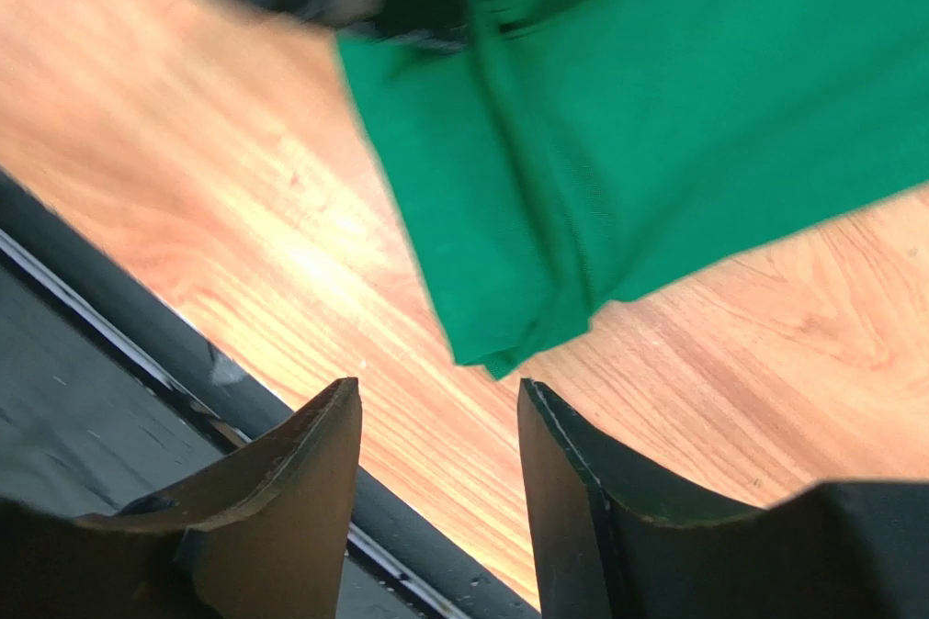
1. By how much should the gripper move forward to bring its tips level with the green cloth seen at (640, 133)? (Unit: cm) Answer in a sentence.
In the gripper's forward direction, the gap from the tips to the green cloth measures 10.1 cm.
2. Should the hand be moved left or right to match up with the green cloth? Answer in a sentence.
For alignment with the green cloth, the direction of travel is right.
